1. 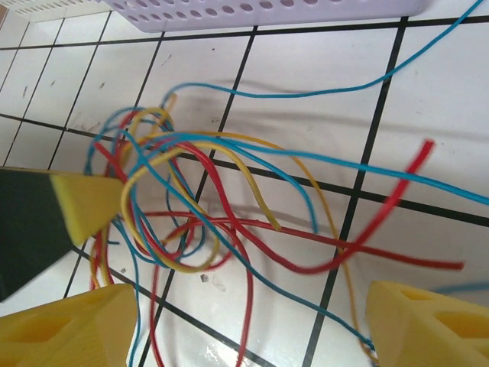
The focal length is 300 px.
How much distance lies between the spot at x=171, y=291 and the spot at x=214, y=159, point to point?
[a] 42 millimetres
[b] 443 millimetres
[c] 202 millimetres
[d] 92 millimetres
d
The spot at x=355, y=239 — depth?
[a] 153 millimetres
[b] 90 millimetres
a
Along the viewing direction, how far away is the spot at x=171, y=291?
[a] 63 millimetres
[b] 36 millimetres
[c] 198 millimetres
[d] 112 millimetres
c
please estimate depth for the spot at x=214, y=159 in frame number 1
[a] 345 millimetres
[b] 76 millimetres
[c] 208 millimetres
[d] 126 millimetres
c
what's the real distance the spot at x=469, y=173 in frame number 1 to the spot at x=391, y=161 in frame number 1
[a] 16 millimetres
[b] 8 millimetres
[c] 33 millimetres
c
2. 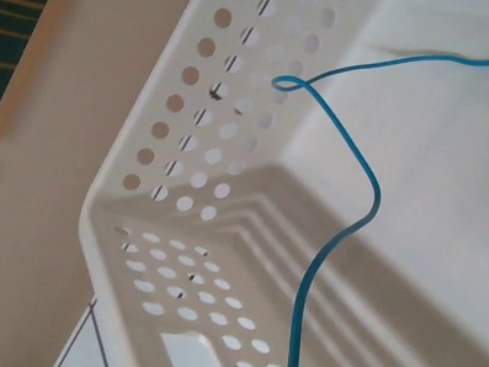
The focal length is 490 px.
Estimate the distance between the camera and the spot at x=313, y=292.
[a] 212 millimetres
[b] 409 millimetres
a
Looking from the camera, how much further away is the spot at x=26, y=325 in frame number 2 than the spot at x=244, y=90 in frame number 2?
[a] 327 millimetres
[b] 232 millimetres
b
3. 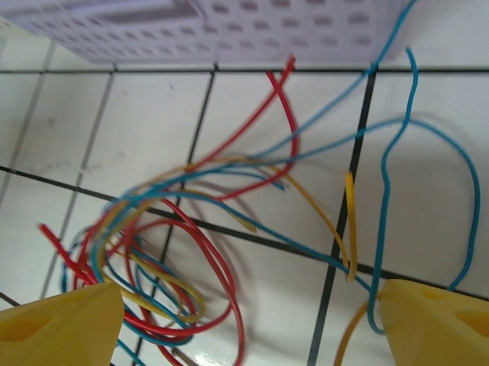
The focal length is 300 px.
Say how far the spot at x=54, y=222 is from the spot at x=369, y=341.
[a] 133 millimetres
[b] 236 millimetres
b
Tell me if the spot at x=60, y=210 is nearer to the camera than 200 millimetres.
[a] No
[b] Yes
a
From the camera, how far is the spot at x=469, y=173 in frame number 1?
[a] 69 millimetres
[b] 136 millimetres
b
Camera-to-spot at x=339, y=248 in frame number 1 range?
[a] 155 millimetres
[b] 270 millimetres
a
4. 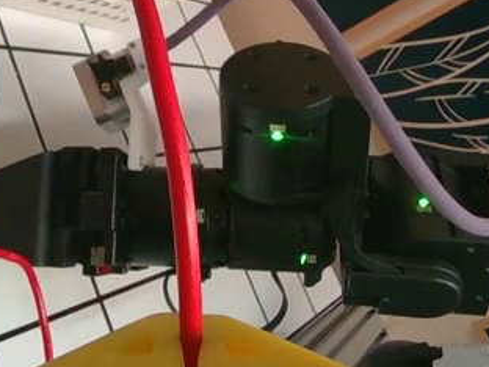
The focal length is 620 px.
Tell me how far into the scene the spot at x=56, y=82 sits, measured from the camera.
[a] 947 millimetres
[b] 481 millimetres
b
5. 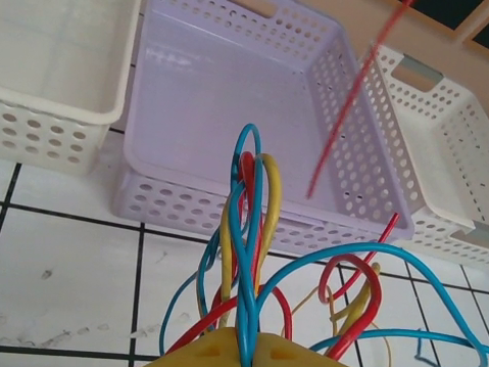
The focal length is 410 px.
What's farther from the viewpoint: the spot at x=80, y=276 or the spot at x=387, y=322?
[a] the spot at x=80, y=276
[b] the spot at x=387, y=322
b
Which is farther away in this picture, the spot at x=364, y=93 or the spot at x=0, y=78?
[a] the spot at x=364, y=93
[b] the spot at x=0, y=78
a
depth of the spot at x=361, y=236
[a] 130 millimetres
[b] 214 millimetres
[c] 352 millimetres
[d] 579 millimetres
c
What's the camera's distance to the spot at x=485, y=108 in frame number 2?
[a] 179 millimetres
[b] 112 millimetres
a
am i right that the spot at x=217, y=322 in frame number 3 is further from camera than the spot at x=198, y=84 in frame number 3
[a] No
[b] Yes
a
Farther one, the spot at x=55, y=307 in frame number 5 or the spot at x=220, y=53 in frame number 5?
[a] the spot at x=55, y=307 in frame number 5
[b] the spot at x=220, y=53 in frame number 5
b
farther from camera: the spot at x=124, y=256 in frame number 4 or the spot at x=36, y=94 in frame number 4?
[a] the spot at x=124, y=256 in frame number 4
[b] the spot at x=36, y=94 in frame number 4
b
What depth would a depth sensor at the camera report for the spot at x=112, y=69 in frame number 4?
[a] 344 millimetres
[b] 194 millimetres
a
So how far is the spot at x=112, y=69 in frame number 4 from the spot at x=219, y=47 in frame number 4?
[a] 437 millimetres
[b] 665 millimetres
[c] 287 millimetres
a
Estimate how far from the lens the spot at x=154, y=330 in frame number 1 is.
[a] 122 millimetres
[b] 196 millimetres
b
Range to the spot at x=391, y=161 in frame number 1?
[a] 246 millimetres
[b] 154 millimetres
b
